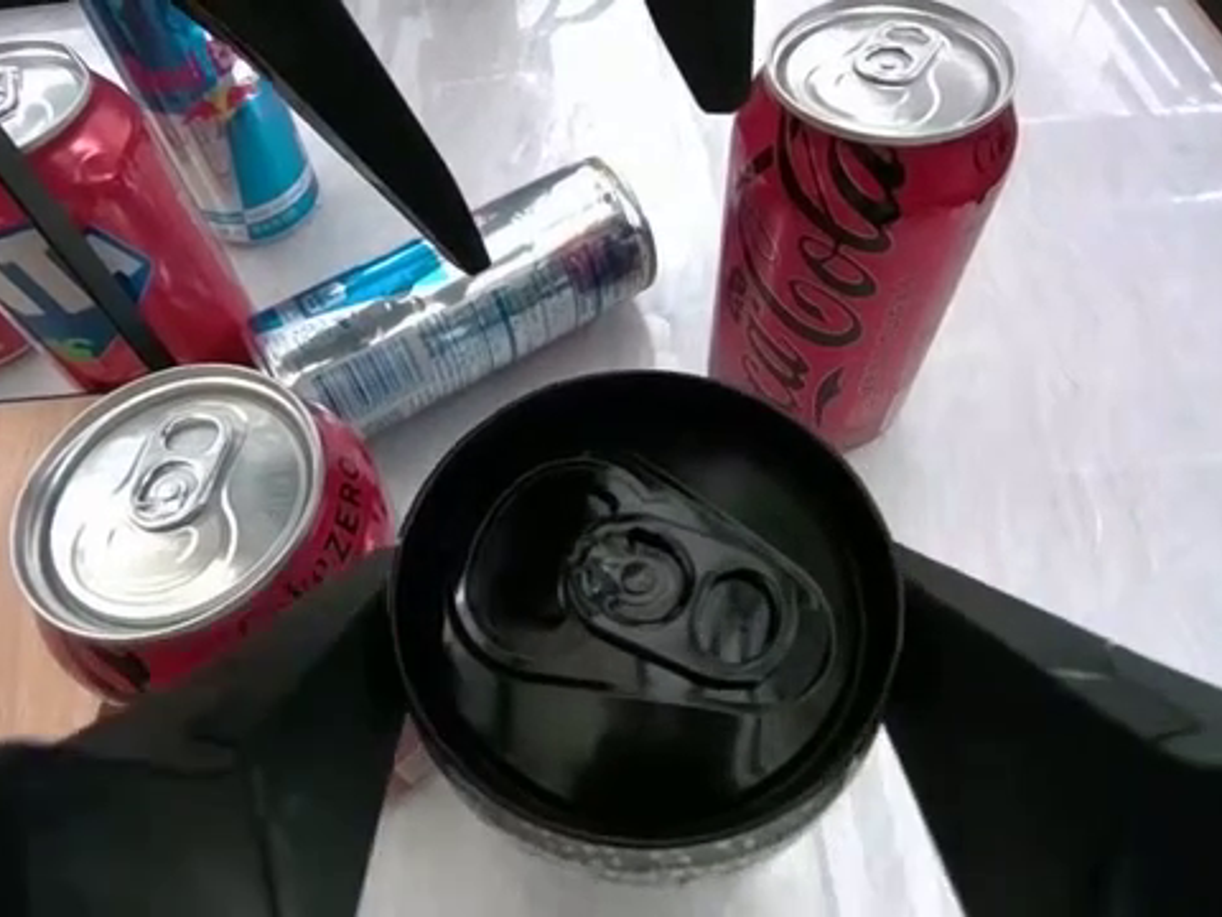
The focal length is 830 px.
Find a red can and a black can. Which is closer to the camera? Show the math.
Red can: pixel (877, 115), depth: about 17.7 cm
Black can: pixel (645, 594), depth: about 9.4 cm
Compare the depths: 9.4 < 17.7
Closer to the camera: black can
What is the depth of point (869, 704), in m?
0.086
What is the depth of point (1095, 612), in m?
0.240
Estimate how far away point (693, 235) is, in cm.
33.8
